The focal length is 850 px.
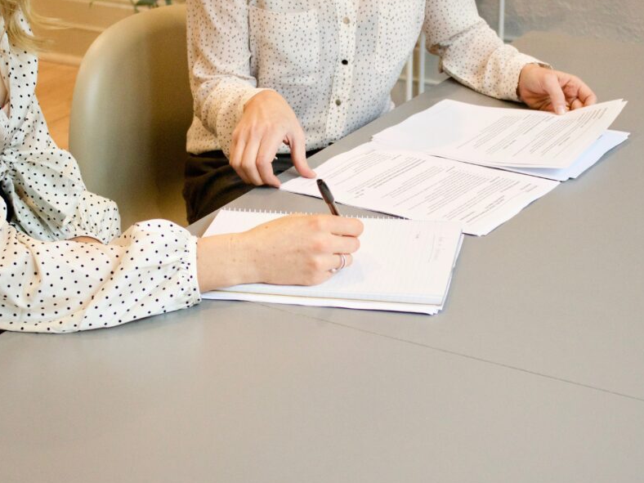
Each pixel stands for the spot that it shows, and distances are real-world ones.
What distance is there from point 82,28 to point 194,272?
3085mm

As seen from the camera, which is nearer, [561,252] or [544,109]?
[561,252]

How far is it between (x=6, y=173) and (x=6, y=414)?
0.53 meters

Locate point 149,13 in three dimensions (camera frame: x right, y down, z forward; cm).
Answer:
(-31, -41, 155)

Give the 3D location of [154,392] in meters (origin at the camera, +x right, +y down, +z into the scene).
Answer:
(-0.15, 0.14, 0.79)

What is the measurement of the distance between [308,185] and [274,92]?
19 cm

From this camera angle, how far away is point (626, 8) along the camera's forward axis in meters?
2.59

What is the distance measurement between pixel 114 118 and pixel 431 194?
612 millimetres

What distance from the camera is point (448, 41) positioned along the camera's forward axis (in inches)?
65.1

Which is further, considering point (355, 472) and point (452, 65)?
point (452, 65)

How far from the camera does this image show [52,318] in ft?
2.95

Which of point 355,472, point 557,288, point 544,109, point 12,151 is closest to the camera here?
point 355,472

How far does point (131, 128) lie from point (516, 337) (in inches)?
35.5

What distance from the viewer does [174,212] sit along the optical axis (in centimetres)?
167

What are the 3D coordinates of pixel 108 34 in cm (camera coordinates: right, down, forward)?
(-36, -35, 145)

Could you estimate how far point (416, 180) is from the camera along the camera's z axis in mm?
1199

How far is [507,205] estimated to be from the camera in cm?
112

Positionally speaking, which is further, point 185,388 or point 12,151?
point 12,151

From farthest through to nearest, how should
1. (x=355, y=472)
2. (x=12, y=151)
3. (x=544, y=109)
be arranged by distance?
(x=544, y=109) > (x=12, y=151) > (x=355, y=472)

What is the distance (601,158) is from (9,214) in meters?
0.87

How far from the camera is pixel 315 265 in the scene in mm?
930

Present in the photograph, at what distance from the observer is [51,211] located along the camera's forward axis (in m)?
1.23

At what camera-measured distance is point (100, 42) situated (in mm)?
1435
